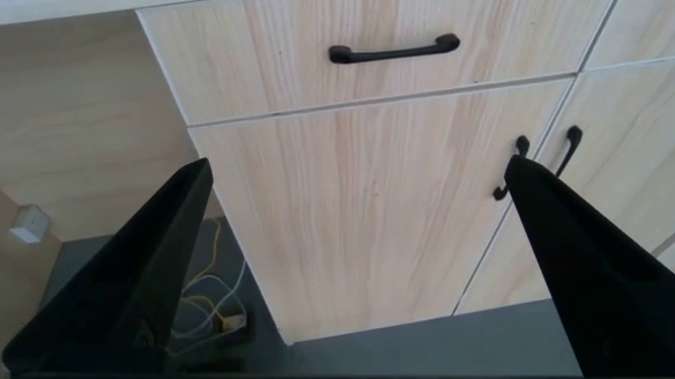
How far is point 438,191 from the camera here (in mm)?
629

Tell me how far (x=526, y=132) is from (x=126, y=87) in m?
0.896

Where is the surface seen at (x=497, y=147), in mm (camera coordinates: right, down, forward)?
(237, -62, 561)

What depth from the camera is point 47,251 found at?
1.217 metres

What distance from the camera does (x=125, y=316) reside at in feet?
0.227

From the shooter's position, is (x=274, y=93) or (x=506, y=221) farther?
(x=506, y=221)

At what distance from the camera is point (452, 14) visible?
1.203 feet

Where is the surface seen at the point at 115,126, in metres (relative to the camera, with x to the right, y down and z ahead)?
(-0.601, -0.170, 1.012)

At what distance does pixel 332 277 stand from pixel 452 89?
504mm

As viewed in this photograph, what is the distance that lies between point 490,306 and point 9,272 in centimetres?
137.8

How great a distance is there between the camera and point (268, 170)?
50.3 cm

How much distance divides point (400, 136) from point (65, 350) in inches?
18.33

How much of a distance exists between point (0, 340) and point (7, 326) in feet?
0.128

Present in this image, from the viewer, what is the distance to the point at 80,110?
95.4 centimetres

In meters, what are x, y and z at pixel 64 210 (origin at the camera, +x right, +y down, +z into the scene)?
(-0.905, 0.071, 1.241)

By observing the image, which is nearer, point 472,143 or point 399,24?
point 399,24

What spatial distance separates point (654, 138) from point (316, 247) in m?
0.615

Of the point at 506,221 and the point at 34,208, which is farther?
the point at 34,208

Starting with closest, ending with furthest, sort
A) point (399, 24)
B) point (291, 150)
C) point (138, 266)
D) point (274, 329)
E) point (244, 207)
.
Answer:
point (138, 266), point (399, 24), point (291, 150), point (244, 207), point (274, 329)

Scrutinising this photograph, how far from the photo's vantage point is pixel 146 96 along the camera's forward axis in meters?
0.950

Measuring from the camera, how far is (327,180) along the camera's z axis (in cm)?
54.8

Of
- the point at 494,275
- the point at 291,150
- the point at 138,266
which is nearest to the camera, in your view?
the point at 138,266

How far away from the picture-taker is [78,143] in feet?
3.398
